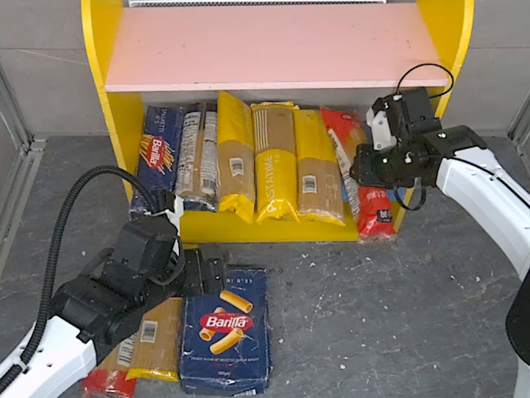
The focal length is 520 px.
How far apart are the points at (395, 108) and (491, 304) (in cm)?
46.4
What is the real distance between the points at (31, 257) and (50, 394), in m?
0.582
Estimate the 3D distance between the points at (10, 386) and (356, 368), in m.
0.594
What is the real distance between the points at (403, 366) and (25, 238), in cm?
76.7
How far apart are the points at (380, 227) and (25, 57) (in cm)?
80.9
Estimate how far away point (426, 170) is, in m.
0.684
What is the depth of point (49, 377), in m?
0.482
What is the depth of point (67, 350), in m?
0.500
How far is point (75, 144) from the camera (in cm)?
121.4
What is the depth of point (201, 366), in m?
0.827
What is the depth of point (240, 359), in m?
0.835
